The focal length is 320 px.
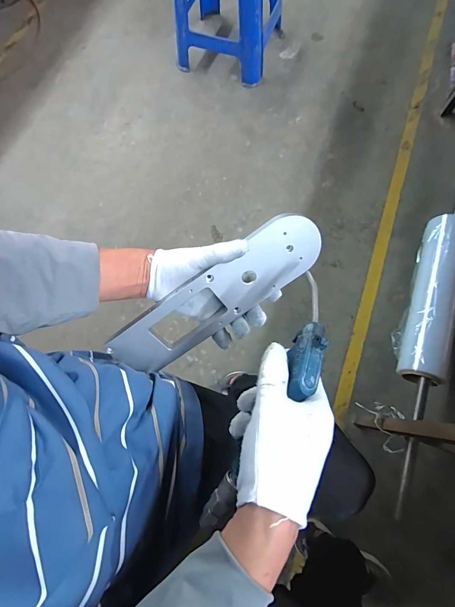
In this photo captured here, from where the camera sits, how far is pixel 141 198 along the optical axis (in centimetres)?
113.1

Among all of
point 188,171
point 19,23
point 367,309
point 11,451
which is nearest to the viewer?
point 11,451

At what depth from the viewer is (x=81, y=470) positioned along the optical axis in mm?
275

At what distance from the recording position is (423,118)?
1074 mm

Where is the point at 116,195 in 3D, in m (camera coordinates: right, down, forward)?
(-0.386, -0.376, 1.137)

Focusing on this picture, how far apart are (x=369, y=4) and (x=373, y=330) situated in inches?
46.25

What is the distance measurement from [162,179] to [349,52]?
0.81m

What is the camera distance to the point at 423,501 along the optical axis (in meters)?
0.80

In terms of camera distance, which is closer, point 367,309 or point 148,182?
point 367,309

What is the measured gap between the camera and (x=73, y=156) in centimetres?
117.0

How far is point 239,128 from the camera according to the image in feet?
3.84

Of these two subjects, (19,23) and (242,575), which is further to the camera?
(19,23)

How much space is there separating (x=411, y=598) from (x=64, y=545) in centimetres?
88.9

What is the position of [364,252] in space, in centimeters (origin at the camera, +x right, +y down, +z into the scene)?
(43.0, -16.0, 100.8)

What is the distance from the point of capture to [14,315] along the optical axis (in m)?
0.33

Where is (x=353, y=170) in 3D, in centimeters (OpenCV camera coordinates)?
(41.8, -44.0, 107.0)

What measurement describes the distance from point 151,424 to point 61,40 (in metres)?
1.66

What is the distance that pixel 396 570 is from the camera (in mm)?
719

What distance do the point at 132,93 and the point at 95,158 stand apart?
12.42 inches

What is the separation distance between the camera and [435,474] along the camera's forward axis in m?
0.84

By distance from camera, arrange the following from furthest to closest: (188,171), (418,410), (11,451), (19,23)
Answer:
1. (19,23)
2. (188,171)
3. (418,410)
4. (11,451)

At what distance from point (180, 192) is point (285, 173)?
14.36 inches
